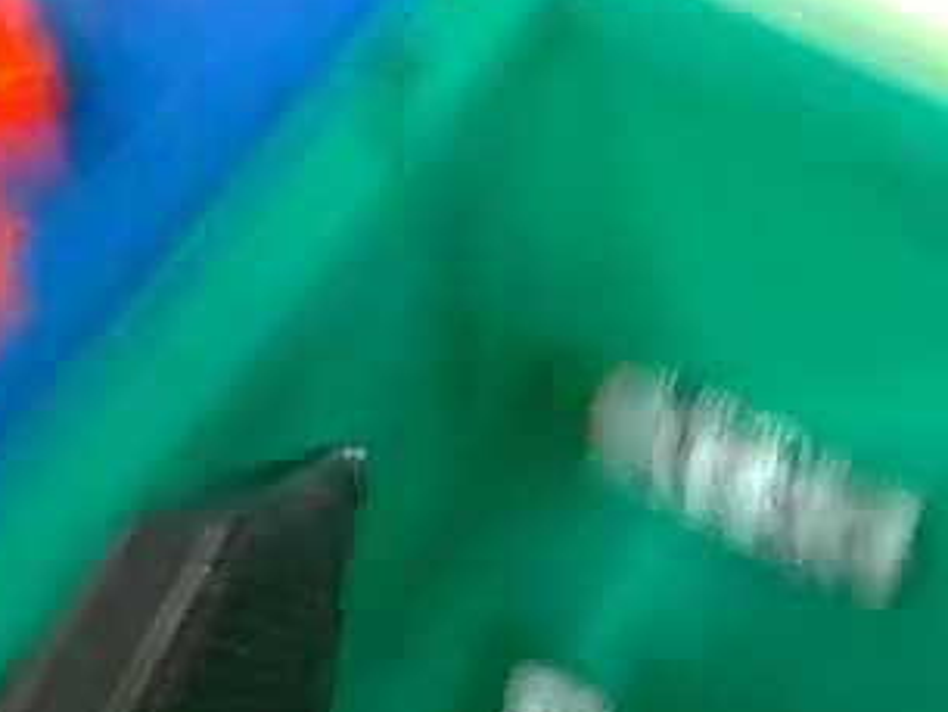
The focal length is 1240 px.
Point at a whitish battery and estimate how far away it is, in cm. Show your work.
Pixel: (722, 464)
Opposite edges: (594, 401), (908, 558)
Apparent span = sqrt((908 - 594)^2 + (558 - 401)^2) = 351 px
Real span: about 5.4 cm
Distance = focal length * real span / apparent span = 1240 * 5.4 / 351 = 19.1 cm
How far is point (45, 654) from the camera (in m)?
0.064
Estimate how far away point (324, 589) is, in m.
0.088
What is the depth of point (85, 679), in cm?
6.3
